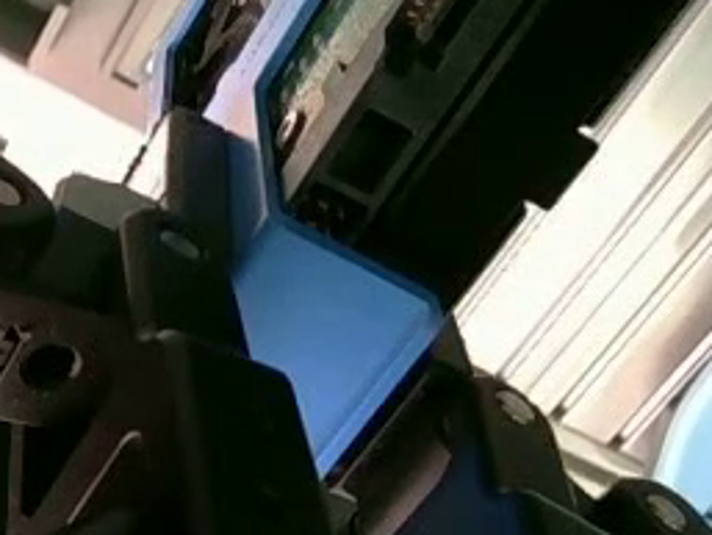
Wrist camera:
Measured from the camera, pixel (644, 250) is 0.550 m away.
Pixel (331, 239) and pixel (206, 347) are 0.037 m apart.
Between pixel (84, 414) and pixel (325, 120), the one that lies farther from the camera is pixel (325, 120).
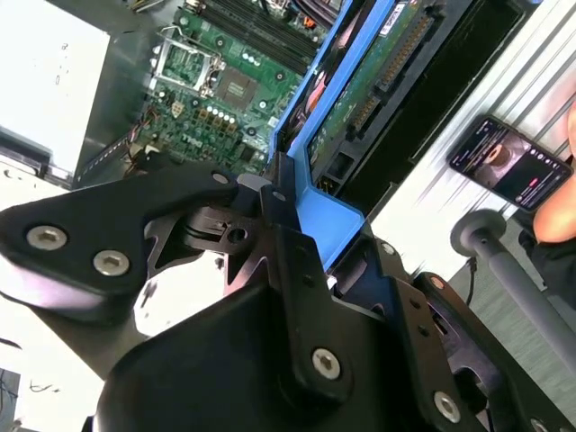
Measured from the camera, pixel (492, 198) is 0.507 m away.
Pixel (192, 299) and pixel (235, 369) are 0.579 m apart.
Between pixel (235, 369) and pixel (192, 299), the one that lies farther from the camera is pixel (192, 299).
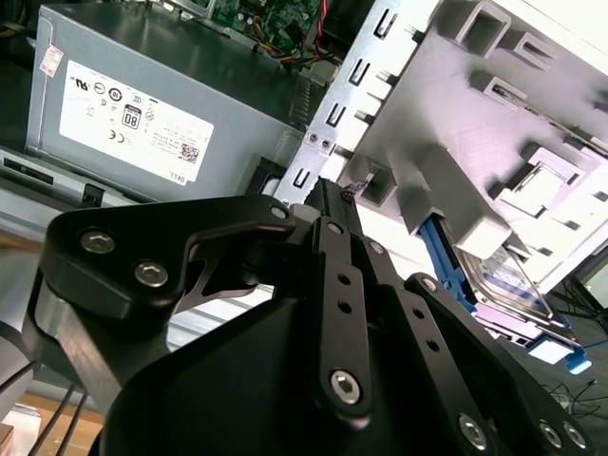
Measured from the camera, pixel (350, 103) is 0.177 m away.
Pixel (350, 103) and pixel (170, 275) are 0.132 m apart.
Between pixel (501, 56) and pixel (112, 16), the one that lies farther from the camera is pixel (501, 56).
